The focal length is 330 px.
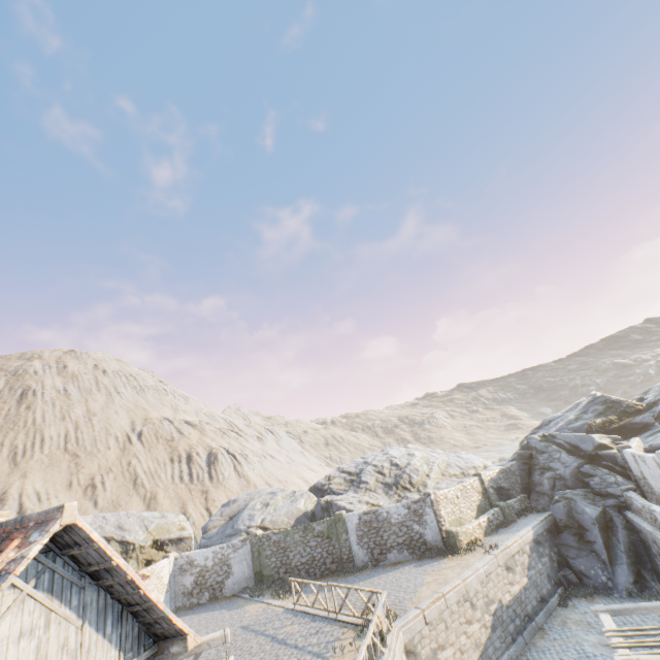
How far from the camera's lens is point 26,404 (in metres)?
56.3

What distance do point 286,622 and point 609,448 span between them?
73.6 feet

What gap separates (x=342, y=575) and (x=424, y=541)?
5.25m

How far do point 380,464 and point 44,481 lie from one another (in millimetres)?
43796

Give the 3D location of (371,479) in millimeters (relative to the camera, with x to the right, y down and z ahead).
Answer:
(3686, 13152, 29125)

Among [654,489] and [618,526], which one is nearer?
[654,489]

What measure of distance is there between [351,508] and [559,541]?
12.7 meters

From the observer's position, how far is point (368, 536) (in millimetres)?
20547

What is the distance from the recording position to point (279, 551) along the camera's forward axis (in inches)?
859

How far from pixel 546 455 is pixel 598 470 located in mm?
3135

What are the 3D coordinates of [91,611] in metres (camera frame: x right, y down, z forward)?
(-4.40, 5.18, 6.09)

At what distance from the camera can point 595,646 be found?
44.8ft

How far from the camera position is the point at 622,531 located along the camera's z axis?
58.5ft

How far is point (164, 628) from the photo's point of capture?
6.83m

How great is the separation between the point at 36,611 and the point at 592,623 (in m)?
21.4

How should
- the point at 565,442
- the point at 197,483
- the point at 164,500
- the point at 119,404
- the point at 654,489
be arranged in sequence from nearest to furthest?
1. the point at 654,489
2. the point at 565,442
3. the point at 164,500
4. the point at 197,483
5. the point at 119,404

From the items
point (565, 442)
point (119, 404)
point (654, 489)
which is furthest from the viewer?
point (119, 404)

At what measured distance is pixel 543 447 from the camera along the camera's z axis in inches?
956

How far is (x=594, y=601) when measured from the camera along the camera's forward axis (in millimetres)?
16812

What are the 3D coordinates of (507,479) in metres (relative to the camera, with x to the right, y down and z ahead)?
(14.05, 11.77, 26.06)

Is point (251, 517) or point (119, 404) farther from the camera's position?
point (119, 404)

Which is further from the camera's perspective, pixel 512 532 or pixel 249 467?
pixel 249 467

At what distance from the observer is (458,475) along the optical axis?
98.6 ft
